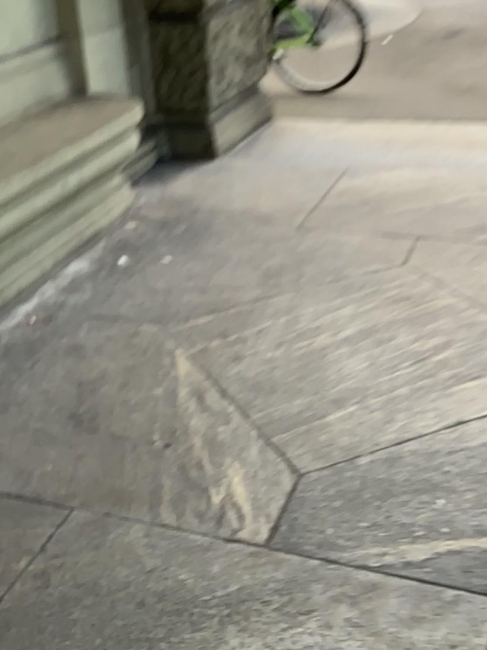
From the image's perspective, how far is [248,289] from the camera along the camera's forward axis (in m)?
3.37

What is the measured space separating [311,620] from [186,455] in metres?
0.65

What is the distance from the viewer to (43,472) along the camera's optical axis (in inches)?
95.8

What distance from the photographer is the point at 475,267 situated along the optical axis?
3.45m

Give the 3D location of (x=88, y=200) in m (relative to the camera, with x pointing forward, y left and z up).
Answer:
(3.79, 0.62, 0.50)

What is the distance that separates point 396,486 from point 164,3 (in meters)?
3.16

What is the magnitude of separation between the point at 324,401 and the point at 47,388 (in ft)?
2.66

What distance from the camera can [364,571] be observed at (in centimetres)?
208

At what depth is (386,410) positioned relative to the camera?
8.64 feet

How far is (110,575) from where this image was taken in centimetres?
209

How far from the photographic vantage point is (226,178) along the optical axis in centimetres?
451

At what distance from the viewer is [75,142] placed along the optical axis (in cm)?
358

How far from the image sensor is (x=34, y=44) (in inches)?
157

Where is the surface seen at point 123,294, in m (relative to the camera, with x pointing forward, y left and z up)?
(3.39, 0.43, 0.11)

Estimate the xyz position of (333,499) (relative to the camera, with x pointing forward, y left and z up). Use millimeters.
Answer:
(2304, -213, -412)

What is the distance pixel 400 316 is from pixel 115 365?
94 centimetres
